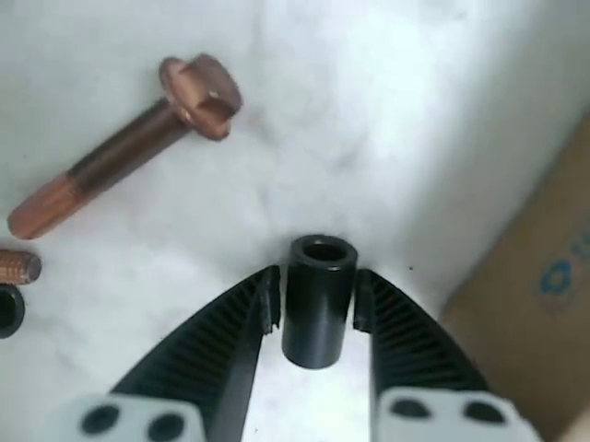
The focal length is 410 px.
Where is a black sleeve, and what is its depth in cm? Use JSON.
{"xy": [318, 293], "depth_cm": 13.0}
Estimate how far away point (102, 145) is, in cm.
13.7
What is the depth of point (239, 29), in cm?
12.6
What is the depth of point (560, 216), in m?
0.123
